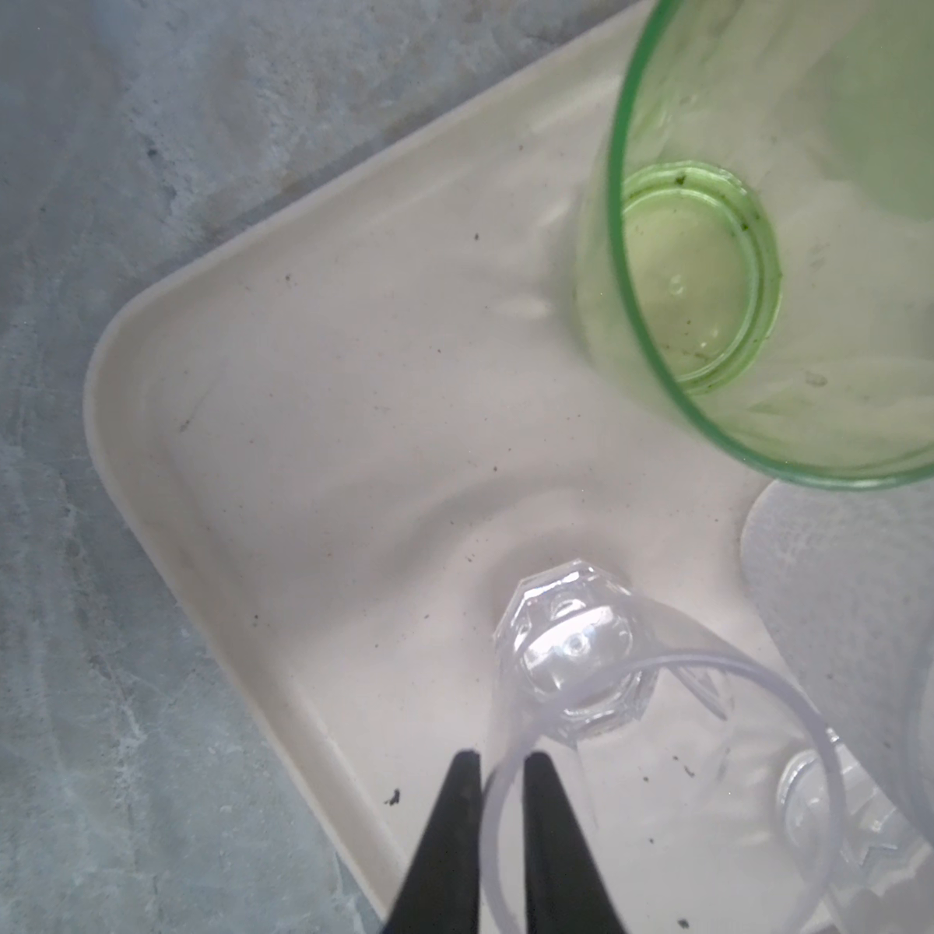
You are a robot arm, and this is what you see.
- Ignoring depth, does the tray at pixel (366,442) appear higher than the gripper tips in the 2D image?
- Yes.
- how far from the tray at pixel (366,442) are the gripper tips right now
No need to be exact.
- 0.09m.
